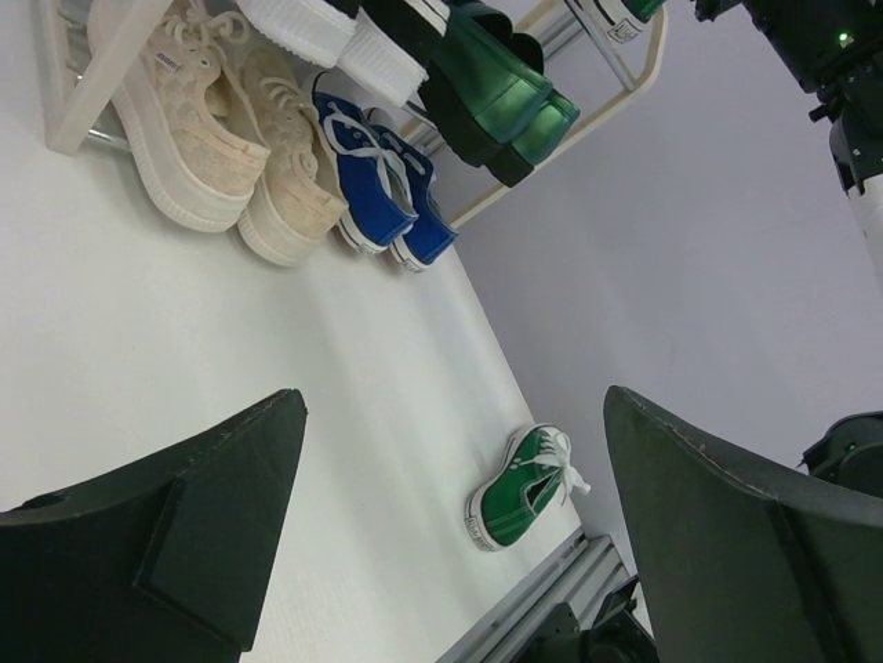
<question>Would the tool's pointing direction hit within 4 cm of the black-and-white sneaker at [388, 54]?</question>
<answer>Nope.</answer>
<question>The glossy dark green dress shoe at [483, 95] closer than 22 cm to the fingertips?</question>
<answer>Nope.</answer>
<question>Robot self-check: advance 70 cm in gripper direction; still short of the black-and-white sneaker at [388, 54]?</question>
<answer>Nope.</answer>
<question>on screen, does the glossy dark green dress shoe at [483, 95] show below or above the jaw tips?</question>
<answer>Above.</answer>
